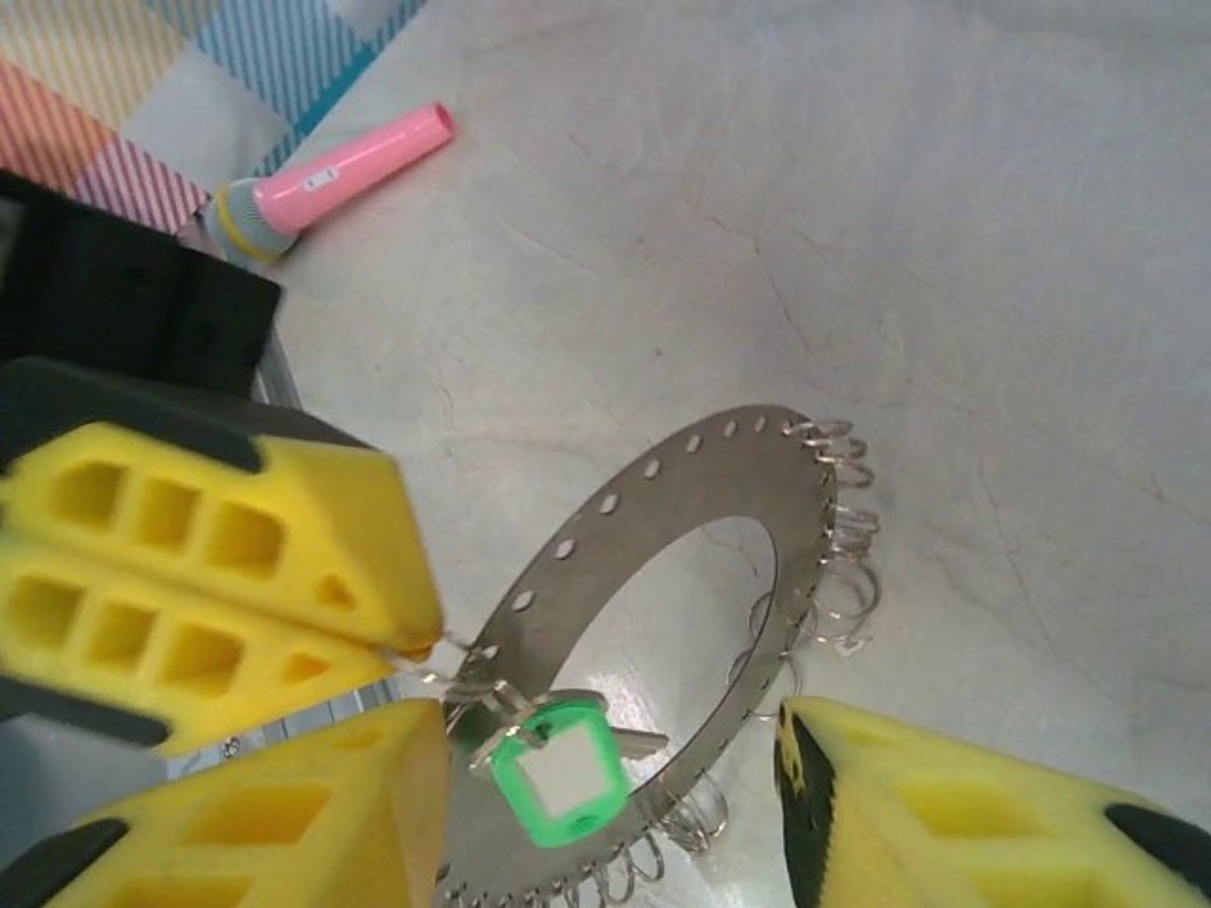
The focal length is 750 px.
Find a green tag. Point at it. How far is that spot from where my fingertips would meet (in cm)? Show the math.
Where the fingertips would meet: pixel (608, 736), depth ≈ 9.3 cm
Green tag: pixel (564, 789), depth ≈ 12.5 cm
Ahead = object depth - fingertip depth = 12.5 - 9.3 = 3.2 cm
Right of the fingertips ≈ -0.7 cm
Down from the fingertips ≈ 2.1 cm
Total distance = √(ahead² + right² + down²) = √(3.2² + (-0.7)² + 2.1²) = 3.9 cm
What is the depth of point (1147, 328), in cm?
21.4
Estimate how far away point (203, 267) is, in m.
0.15
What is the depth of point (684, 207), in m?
0.32
